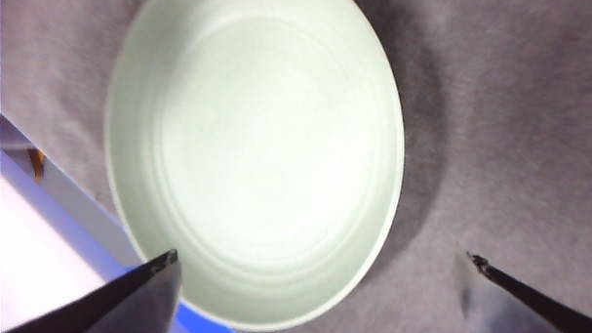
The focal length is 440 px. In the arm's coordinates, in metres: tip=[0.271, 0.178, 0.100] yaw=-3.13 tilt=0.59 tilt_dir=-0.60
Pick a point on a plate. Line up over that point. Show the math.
Plate: pixel (255, 125)
Spot straight below the gripper: (392, 231)
Error right in the picture ≈ -0.090 m
Error up in the picture ≈ 0.050 m
Picture right, in the arm's axes = (cos(yaw), sin(yaw)) = (cos(-3.13), sin(-3.13)) = (-1.000, -0.012)
Picture up, in the arm's axes = (-sin(yaw), cos(yaw)) = (0.012, -1.000)
Move = error right × picture right + error up × picture up = -0.090 × (-1.000, -0.012) + 0.050 × (0.012, -1.000) = (0.091, -0.049) m
New position = tip + move = (0.271, 0.178) + (0.091, -0.049) = (0.362, 0.129) m
Distance to move = √(0.091² + (-0.049)²) = 0.103 m
Lined up before the move (within 0.02 m)? 0.103 ≥ 0.02, so no
